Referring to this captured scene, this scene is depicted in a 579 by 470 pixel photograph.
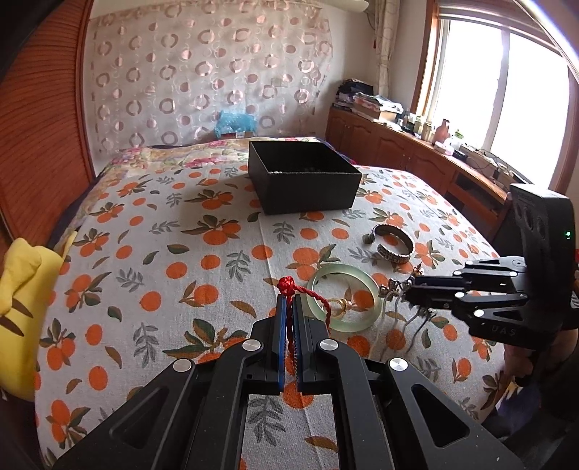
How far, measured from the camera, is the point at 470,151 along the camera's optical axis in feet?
3.678

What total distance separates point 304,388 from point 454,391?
0.582 ft

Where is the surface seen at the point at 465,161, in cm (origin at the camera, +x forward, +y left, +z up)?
(115.6, -128.1, 62.0)

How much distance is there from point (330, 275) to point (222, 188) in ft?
0.663

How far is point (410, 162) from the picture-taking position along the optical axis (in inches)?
52.49

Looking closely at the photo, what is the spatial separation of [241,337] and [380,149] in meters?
1.818

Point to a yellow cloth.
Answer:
[21, 289]

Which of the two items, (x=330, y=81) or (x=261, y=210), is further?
(x=330, y=81)

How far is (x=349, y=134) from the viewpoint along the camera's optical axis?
1873 mm

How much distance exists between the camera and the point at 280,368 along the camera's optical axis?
2.54 inches

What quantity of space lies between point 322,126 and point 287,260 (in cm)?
232.3

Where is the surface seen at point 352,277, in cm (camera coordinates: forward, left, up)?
(21.4, -6.3, -3.2)

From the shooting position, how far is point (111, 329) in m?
0.133

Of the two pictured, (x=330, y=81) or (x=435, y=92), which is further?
(x=330, y=81)

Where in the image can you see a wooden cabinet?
(398,152)

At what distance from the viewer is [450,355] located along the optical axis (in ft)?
0.498

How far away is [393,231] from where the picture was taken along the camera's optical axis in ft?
0.906

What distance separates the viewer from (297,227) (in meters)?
0.261
